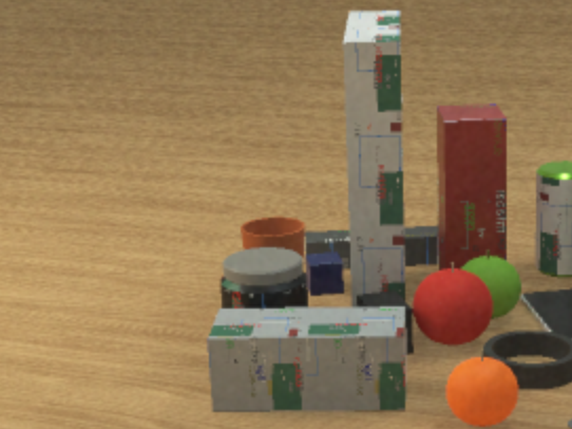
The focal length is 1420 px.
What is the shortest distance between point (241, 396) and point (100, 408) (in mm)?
135

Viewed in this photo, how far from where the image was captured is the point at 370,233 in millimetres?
1433

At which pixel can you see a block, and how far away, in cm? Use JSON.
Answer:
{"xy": [326, 273], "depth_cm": 157.8}

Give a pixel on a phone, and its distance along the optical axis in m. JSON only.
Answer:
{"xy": [570, 315], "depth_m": 1.465}

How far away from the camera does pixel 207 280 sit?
165.3 cm

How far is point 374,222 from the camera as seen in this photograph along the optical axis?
56.29 inches

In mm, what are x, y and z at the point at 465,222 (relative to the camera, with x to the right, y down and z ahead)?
(198, 9, 1557)

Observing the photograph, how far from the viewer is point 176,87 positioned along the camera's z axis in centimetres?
272.6

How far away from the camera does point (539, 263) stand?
161.6 cm

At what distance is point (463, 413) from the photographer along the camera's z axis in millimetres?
1223

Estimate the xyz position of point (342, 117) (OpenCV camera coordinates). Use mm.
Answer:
(98, -166, 2429)

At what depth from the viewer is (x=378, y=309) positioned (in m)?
1.327

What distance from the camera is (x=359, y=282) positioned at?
144.9 cm

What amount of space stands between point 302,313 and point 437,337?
158 mm
